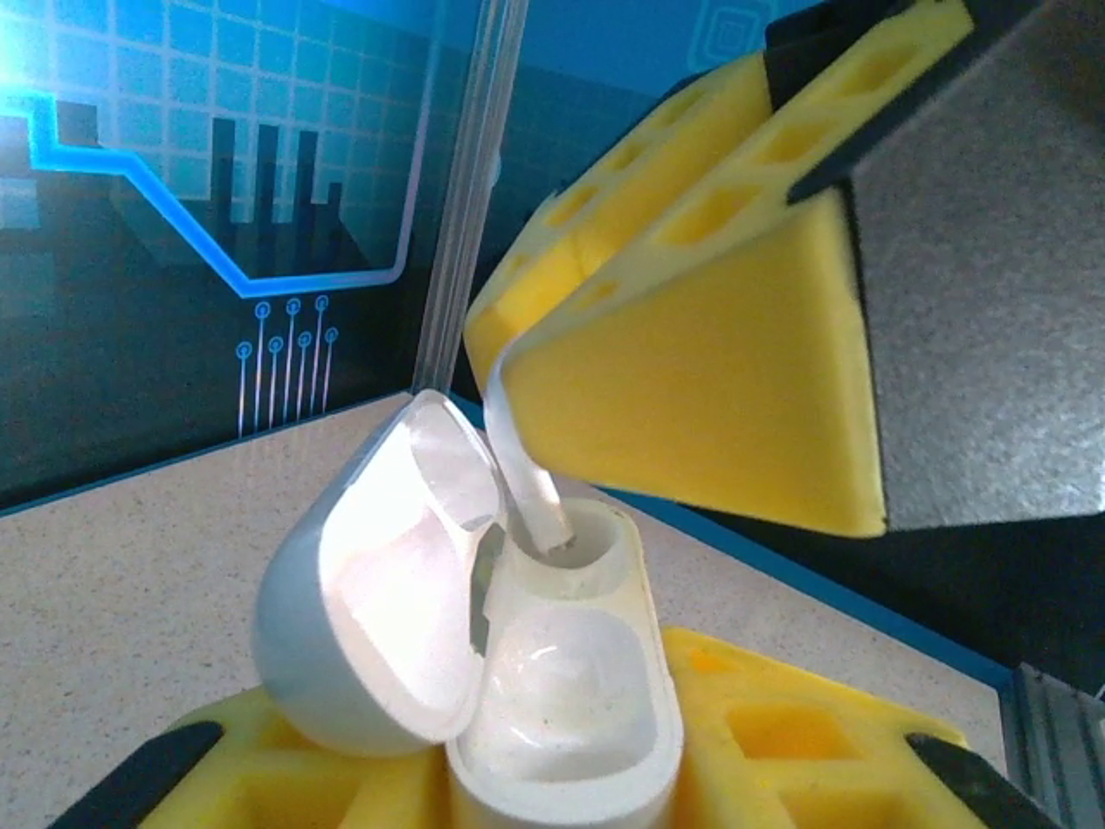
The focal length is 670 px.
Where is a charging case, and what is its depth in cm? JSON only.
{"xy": [411, 631], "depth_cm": 5.5}
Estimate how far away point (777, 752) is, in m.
0.065
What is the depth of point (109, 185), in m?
0.493
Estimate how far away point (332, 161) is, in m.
0.654
